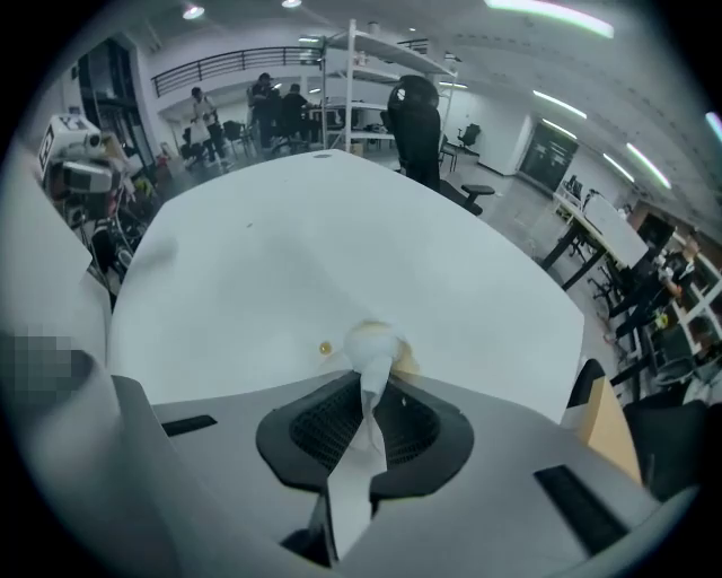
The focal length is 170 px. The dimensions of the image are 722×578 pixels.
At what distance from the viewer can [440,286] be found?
16.2 cm

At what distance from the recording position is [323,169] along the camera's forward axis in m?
0.347

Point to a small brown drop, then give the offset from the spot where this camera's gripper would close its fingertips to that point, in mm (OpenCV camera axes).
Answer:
(325,348), offset (-25, -8, 13)

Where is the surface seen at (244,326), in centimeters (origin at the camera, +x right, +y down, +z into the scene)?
(-10.5, 3.3, 12.3)

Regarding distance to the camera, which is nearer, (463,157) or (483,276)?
(483,276)

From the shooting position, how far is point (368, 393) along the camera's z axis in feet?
0.295

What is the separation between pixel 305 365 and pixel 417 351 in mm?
84

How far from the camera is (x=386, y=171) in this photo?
36.1 cm

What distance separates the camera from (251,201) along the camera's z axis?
0.247 metres

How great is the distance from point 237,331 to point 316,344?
0.233ft

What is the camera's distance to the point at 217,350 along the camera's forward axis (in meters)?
0.107

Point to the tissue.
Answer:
[370,341]

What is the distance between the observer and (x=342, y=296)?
0.148m

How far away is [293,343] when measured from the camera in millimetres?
120

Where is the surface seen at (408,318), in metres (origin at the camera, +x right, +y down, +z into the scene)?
(0.033, 0.026, 0.139)

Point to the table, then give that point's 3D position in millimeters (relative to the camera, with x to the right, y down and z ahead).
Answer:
[282,250], at (-97, -42, 177)

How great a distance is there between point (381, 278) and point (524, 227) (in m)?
3.124

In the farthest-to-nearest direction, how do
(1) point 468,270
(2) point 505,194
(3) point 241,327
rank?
(2) point 505,194
(1) point 468,270
(3) point 241,327

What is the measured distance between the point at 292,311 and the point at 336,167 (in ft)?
1.251

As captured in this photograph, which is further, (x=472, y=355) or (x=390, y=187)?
(x=390, y=187)
